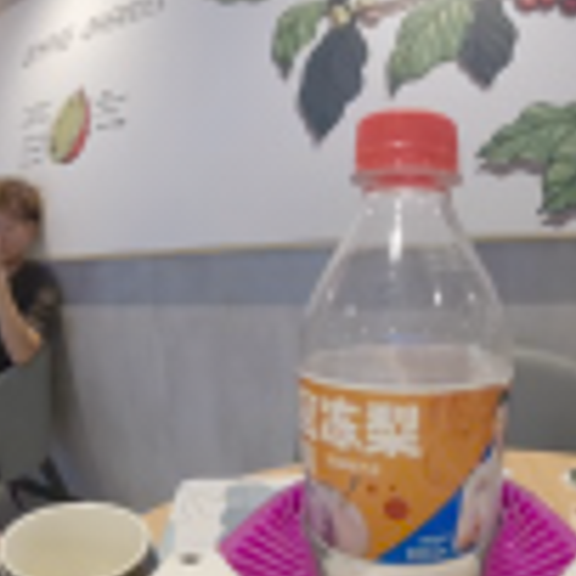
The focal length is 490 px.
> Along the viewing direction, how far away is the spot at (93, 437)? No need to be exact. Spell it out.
one hundred seventy-three centimetres
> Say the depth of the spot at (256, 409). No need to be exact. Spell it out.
one hundred forty-five centimetres
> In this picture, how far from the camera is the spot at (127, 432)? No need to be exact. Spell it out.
one hundred sixty-six centimetres
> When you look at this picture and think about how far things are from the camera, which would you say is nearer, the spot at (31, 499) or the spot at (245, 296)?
the spot at (245, 296)
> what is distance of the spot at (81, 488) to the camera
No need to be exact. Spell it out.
one hundred eighty-one centimetres
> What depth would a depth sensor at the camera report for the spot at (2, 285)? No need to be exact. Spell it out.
one hundred thirty-nine centimetres
